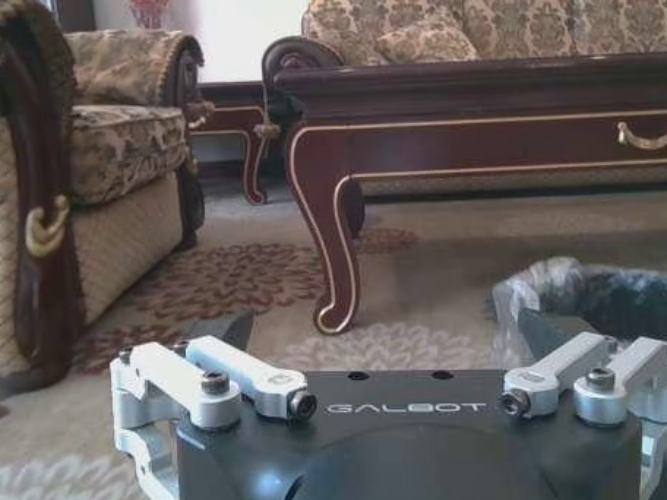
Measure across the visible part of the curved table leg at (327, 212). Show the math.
Actual size ≈ 38.1 cm
Opposite edges: (314, 135), (348, 326)
Size in the image = √((348 − 314)² + (326 − 135)²) = 194 px
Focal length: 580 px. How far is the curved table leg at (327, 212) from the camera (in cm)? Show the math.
Depth = focal length × actual size / size in the image = 580 × 38.1 / 194 = 113.9 cm
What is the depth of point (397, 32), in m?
2.597
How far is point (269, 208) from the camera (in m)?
2.286
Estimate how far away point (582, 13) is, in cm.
272.5
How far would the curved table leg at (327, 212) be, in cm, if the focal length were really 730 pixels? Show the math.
Depth = focal length × actual size / size in the image = 730 × 38.1 / 194 = 143.4 cm
